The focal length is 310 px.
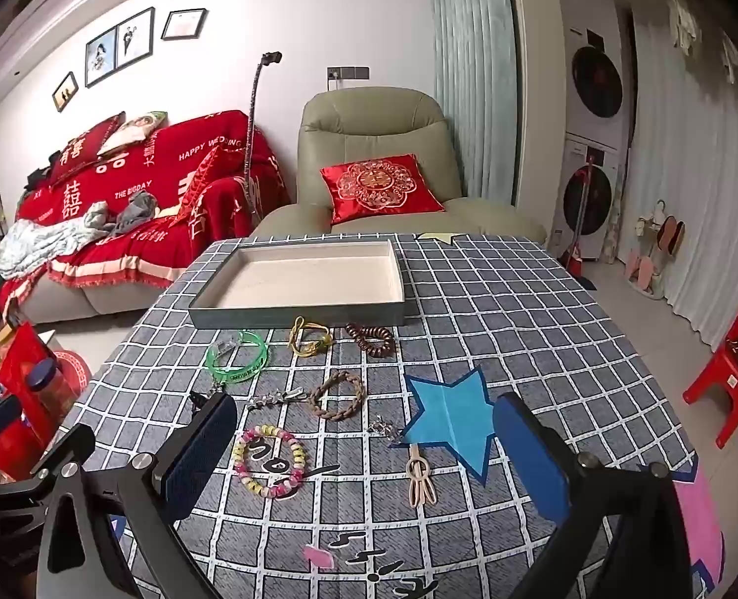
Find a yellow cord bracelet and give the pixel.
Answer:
(312, 338)

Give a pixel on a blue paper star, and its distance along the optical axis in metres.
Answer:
(450, 419), 0.259 metres

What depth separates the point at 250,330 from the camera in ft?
1.232

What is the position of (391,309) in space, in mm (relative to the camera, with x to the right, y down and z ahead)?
(27, 12, 365)

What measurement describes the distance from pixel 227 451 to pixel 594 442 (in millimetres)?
350

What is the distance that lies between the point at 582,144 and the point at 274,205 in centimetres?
187.3

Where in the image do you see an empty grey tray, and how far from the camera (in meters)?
[306, 278], 0.483 meters

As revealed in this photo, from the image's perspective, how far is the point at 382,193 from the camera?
1077 mm

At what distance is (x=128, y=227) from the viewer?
1150mm

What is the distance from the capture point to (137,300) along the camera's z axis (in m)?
1.111

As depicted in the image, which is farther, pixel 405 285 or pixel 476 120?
pixel 476 120

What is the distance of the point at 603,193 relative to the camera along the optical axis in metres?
1.493

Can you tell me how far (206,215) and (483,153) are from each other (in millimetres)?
1208

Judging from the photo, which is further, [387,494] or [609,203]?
[609,203]

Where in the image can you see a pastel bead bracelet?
(270,461)

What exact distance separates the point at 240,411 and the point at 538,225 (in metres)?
1.028

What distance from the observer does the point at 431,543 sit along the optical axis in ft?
0.529

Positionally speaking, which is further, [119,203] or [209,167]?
[119,203]

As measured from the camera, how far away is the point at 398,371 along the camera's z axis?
12.37 inches

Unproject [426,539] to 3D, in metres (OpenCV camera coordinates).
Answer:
(0.042, 0.171, 0.165)

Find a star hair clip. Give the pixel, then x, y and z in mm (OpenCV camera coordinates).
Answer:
[275, 397], at (-93, 97, 281)

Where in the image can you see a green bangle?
[237, 357]

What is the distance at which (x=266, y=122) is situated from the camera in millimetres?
1580
